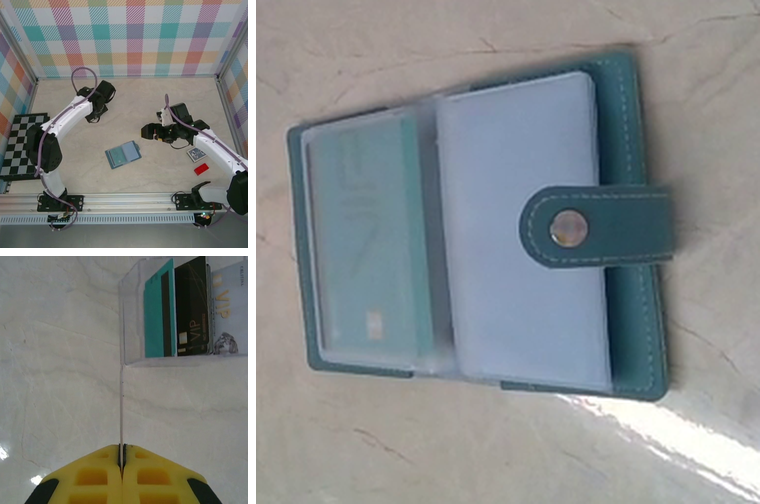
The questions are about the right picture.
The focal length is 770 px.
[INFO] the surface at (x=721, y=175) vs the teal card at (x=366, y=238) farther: the teal card at (x=366, y=238)
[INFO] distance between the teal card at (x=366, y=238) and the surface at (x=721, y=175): 0.13 metres
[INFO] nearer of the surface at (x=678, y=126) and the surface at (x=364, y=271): the surface at (x=678, y=126)
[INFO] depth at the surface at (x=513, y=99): 0.25 metres
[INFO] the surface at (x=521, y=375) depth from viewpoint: 0.26 metres
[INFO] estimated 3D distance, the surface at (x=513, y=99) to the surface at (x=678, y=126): 0.05 metres
